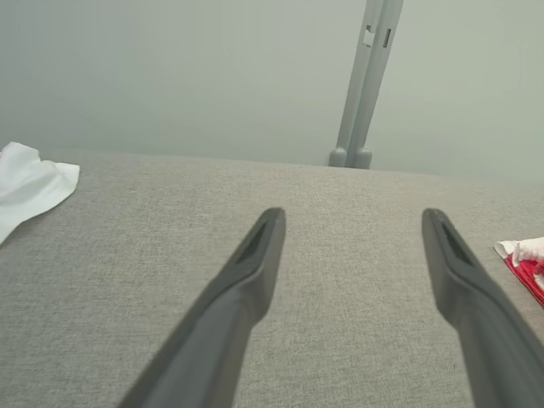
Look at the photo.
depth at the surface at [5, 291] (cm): 24
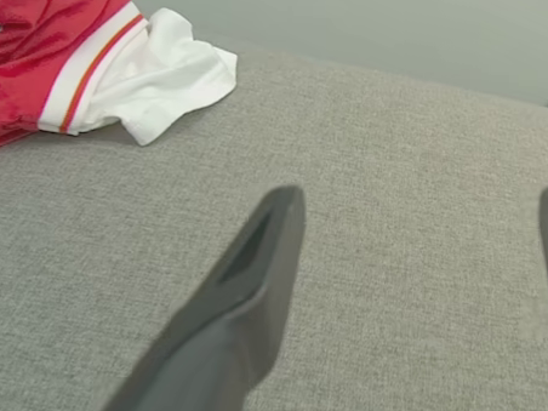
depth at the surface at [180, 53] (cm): 36
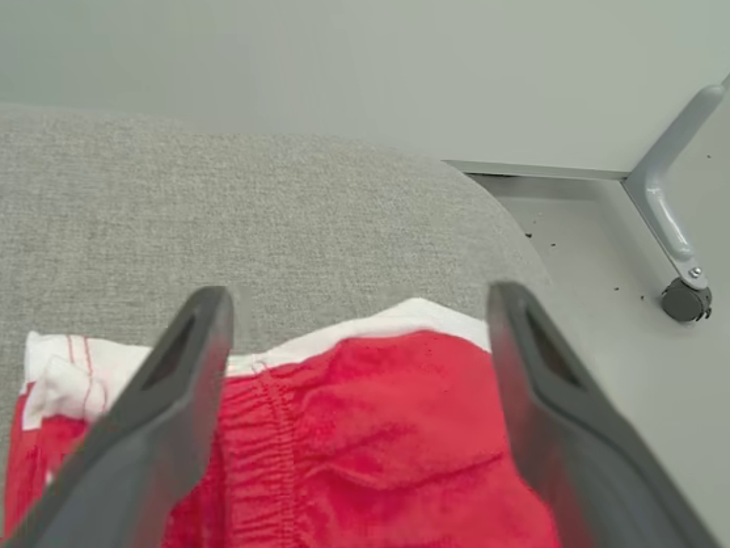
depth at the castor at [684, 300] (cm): 85
